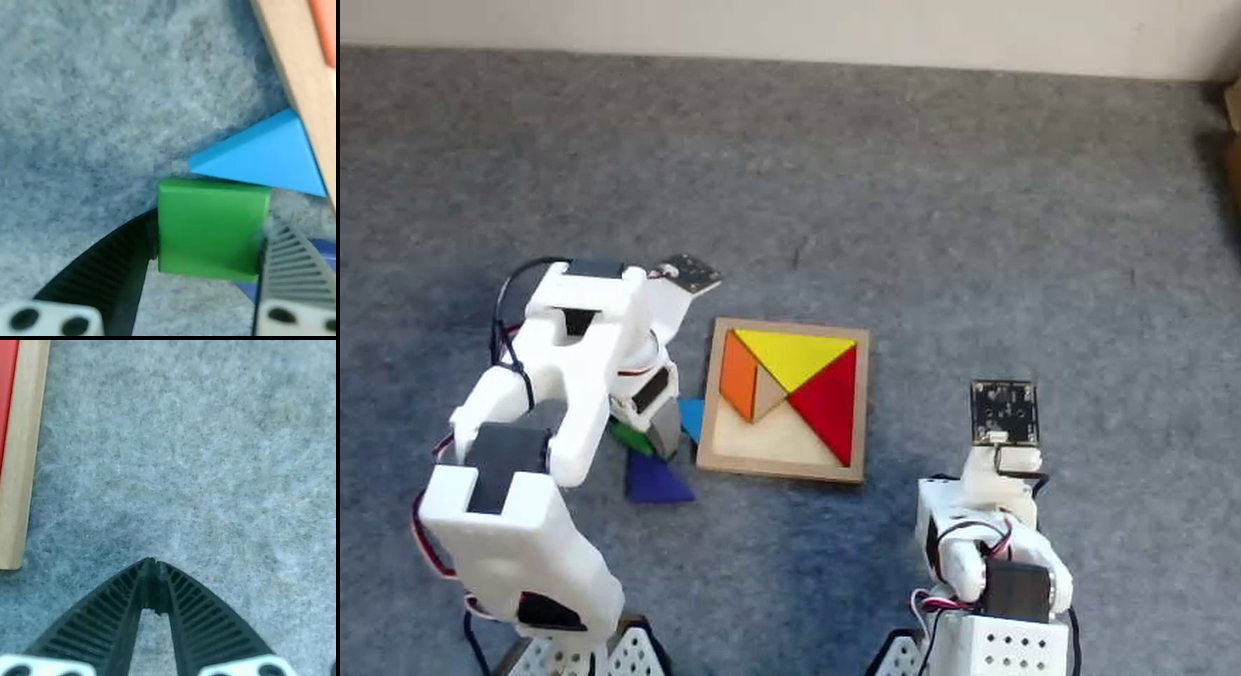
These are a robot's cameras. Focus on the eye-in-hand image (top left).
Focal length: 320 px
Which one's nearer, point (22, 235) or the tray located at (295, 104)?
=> tray located at (295, 104)
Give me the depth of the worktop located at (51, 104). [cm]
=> 9
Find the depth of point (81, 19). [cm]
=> 8
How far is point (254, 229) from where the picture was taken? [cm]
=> 10
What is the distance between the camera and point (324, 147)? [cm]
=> 9
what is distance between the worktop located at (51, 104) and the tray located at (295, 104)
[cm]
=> 7
